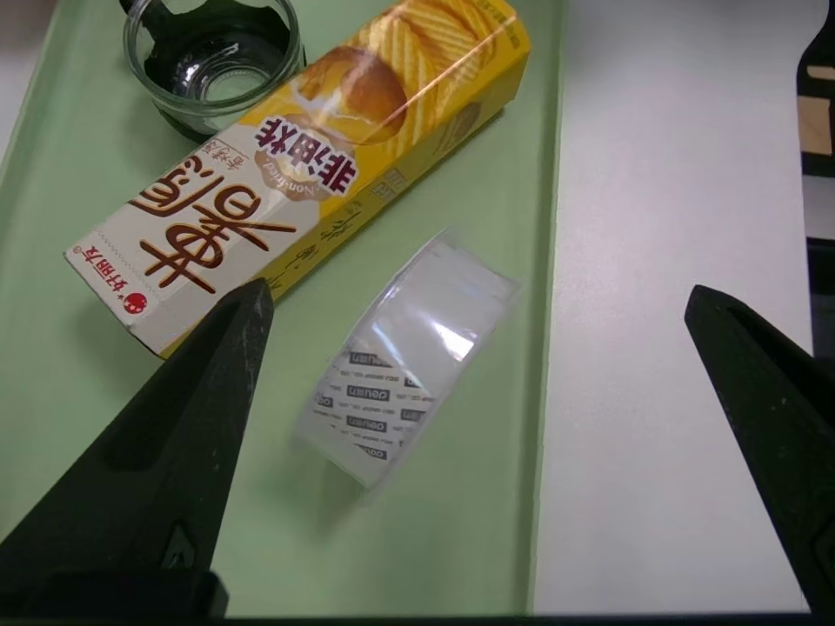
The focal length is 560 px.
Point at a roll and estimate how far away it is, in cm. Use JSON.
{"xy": [404, 356], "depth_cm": 17.0}
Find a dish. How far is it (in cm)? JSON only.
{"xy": [209, 56], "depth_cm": 28.3}
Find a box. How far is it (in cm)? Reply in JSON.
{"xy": [301, 174], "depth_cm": 22.3}
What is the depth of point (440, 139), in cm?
25.5
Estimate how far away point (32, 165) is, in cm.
27.6
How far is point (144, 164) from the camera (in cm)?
28.2
